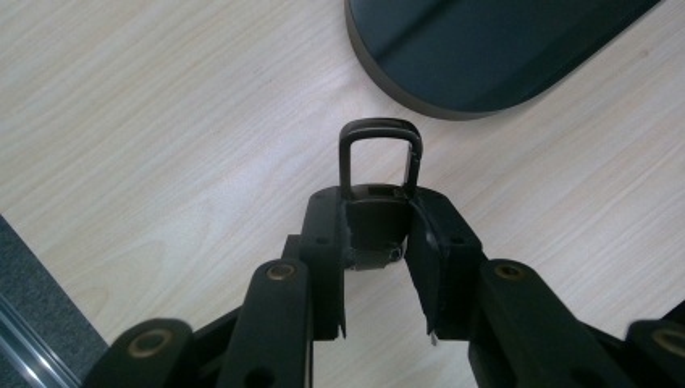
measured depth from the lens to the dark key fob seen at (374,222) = 11 cm
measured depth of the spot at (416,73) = 23 cm
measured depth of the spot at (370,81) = 23 cm
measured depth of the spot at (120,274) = 23 cm
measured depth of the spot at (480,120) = 24 cm
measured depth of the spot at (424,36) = 23 cm
